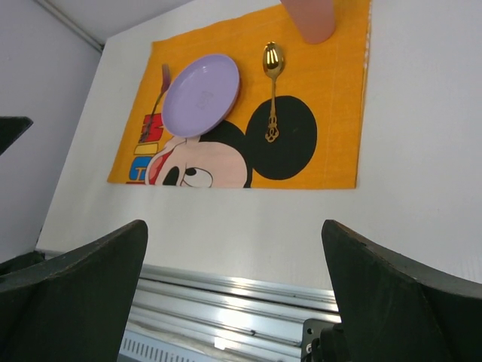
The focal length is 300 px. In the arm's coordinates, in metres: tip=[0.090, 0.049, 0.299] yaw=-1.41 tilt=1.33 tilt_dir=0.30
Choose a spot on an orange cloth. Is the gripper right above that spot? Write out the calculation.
Orange cloth: at (324, 75)
Going straight down, the gripper lands at: (344, 279)
Error right in the image ≈ 0.015 m (measured in the arm's xy plane; from this camera angle, the point appears left of the landing spot)
Error up in the image ≈ 0.334 m
Image right, in the arm's axes = (cos(yaw), sin(yaw)) = (cos(-1.41), sin(-1.41)) = (0.160, -0.987)
Image up, in the arm's axes = (-sin(yaw), cos(yaw)) = (0.987, 0.160)
Move = error right × image right + error up × image up = 0.015 × (0.160, -0.987) + 0.334 × (0.987, 0.160) = (0.332, 0.039) m
New position = tip + move = (0.090, 0.049) + (0.332, 0.039) = (0.422, 0.088) m
Length of the move = √(0.332² + 0.039²) = 0.334 m
Lined up (within 0.02 m)? 0.334 ≥ 0.02, so no
